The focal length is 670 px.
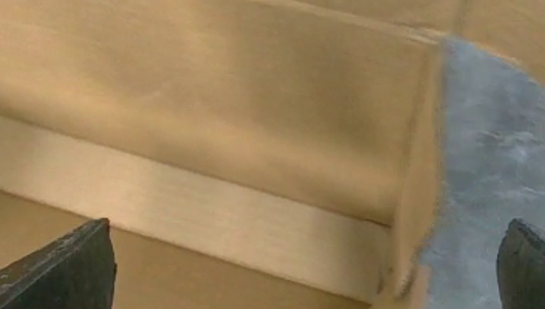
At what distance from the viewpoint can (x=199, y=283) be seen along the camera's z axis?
0.774 feet

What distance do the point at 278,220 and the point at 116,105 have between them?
0.235 feet

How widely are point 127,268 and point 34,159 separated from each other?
58 mm

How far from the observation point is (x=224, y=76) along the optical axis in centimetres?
15.6

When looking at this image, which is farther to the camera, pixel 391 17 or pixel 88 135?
pixel 88 135

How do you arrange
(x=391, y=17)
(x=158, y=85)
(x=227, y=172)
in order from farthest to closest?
(x=227, y=172), (x=158, y=85), (x=391, y=17)

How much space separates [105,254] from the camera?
0.143 metres

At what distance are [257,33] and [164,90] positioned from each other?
5.3 centimetres

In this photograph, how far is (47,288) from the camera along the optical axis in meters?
0.112

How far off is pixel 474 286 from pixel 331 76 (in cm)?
12.3

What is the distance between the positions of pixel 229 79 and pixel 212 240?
100mm

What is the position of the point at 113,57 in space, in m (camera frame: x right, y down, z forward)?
(-0.039, -0.024, 0.168)

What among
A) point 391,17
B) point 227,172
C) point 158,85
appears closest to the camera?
point 391,17

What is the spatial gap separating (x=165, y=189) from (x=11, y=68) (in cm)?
7.1

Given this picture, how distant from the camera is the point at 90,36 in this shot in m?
0.160

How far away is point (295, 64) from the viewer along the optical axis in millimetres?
139

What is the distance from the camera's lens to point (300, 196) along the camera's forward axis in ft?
0.755

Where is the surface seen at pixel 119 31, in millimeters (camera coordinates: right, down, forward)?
(-34, -28, 152)

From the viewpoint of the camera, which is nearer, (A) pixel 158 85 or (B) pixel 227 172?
(A) pixel 158 85

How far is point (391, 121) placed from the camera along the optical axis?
0.490 feet

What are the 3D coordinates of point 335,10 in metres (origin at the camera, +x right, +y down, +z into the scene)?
(0.011, -0.025, 0.115)

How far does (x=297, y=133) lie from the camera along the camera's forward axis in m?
0.176

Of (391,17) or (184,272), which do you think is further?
(184,272)
